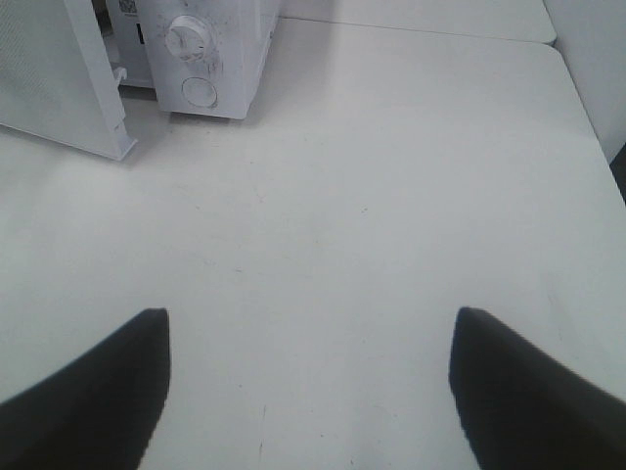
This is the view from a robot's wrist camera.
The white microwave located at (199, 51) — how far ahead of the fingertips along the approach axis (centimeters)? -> About 36.4 centimeters.
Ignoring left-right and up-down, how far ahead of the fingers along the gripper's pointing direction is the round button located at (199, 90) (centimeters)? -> About 40.6 centimeters.
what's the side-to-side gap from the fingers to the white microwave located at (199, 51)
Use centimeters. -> 9.4 centimeters left.
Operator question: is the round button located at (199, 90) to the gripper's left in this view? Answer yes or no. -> Yes.
